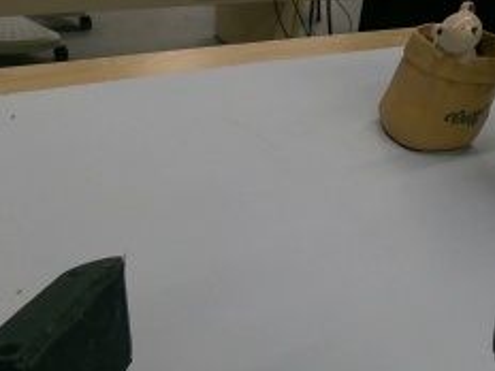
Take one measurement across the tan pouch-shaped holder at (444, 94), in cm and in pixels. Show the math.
Physical size: about 7.6 cm
Edges: (402, 57), (491, 101)
Apparent size = sqrt((491 - 402)^2 + (101 - 57)^2) = 99 px
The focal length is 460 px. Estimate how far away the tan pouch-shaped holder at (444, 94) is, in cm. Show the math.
Distance = focal length * physical size / apparent size = 460 * 7.6 / 99 = 35.3 cm
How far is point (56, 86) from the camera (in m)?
0.415
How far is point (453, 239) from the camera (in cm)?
29.7
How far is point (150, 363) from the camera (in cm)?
20.9
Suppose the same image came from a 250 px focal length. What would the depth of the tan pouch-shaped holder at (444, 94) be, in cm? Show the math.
Distance = focal length * physical size / apparent size = 250 * 7.6 / 99 = 19.2 cm
